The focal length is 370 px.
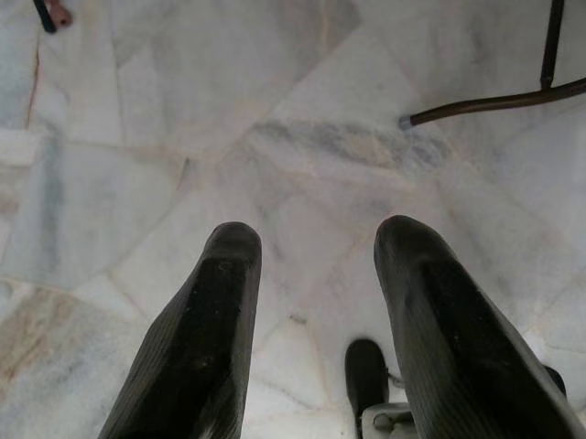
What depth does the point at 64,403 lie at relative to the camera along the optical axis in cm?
68.2

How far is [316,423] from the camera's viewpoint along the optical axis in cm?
62.6

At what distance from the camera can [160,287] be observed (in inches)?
27.70

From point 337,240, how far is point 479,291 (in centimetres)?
61.7

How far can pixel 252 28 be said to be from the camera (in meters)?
0.831

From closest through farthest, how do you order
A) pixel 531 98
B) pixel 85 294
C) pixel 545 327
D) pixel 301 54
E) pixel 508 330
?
pixel 508 330
pixel 531 98
pixel 545 327
pixel 85 294
pixel 301 54

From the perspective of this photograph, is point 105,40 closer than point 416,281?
No

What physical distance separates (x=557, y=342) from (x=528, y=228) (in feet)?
0.644

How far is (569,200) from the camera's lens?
66.2 centimetres

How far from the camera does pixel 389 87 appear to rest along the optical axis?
2.454 feet

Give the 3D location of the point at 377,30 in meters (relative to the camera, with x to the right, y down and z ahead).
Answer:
(0.177, -0.405, 0.796)

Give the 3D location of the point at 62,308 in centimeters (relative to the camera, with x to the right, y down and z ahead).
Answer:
(-45.0, 17.4, 71.8)

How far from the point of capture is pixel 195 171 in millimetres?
747

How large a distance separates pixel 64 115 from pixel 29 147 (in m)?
0.102

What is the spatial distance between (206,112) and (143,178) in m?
0.189

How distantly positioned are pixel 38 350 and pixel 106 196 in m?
0.320

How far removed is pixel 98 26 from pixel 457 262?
1034 mm

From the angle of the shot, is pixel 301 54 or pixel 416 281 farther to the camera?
pixel 301 54

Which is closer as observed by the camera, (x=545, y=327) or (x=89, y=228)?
(x=545, y=327)

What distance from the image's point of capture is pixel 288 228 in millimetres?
699

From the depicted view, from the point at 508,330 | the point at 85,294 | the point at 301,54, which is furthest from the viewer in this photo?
the point at 301,54

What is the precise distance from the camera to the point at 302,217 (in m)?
0.701

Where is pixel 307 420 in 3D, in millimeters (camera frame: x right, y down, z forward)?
(20, 342, 629)
